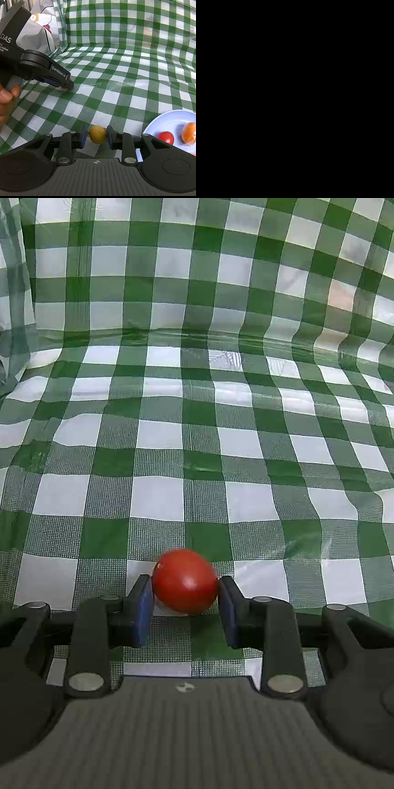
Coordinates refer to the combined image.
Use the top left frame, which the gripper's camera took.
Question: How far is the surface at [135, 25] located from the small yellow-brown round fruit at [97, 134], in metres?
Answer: 0.396 metres

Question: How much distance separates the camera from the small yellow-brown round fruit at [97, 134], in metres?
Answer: 0.122 metres

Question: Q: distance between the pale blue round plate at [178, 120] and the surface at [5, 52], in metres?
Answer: 0.284 metres

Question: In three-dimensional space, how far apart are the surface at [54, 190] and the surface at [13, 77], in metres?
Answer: 0.153 metres

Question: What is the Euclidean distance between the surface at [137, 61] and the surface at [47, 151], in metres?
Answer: 0.345 metres

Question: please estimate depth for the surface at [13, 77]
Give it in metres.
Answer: 0.125 metres

